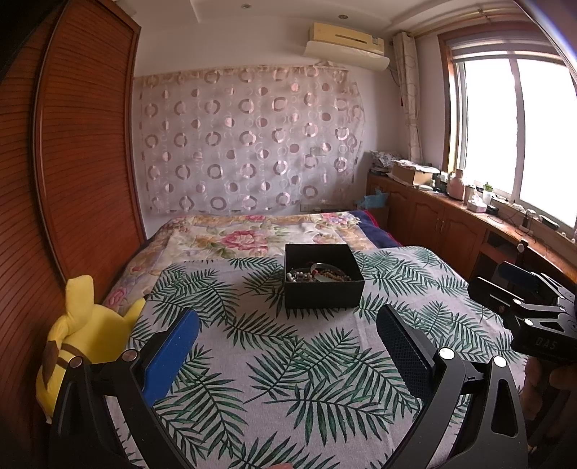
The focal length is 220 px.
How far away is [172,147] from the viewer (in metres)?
1.77

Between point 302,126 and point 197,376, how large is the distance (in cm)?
215.5

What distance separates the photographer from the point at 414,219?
63.56 inches

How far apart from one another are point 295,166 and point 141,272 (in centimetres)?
172.2

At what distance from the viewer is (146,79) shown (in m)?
1.38

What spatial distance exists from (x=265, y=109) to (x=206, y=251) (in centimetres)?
150.1

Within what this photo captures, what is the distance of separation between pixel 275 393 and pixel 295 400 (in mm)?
26

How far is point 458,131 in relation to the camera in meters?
1.39

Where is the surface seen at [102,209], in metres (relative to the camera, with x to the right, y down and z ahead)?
(-0.866, -0.170, 0.751)

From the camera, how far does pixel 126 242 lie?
98.4 centimetres

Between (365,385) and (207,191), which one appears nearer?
(365,385)

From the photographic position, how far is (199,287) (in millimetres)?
398

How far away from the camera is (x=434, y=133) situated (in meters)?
1.60

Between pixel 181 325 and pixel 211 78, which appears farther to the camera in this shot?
pixel 211 78

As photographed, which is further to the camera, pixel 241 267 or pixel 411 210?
pixel 411 210

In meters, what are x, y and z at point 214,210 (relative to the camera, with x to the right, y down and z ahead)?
(-0.748, -0.352, 2.127)

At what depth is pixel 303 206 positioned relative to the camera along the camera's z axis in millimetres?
2291
